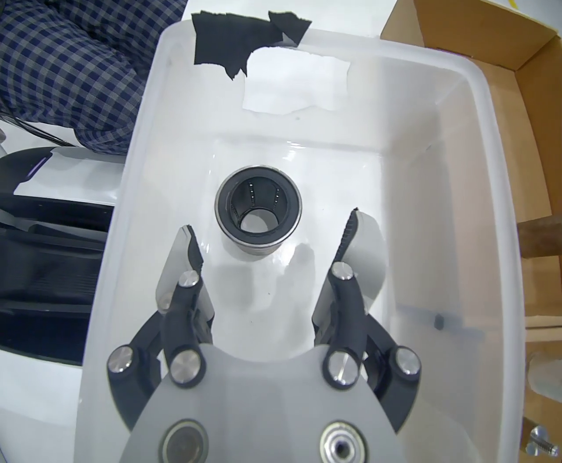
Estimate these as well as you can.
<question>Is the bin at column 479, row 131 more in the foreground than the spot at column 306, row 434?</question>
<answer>No.</answer>
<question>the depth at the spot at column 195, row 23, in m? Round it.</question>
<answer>0.11m.</answer>
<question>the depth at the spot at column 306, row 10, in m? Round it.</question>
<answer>0.25m.</answer>
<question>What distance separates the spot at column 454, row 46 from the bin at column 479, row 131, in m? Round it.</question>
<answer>0.23m.</answer>
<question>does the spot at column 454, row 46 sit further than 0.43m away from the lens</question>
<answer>No.</answer>
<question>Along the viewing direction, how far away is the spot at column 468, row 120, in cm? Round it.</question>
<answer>12cm.</answer>
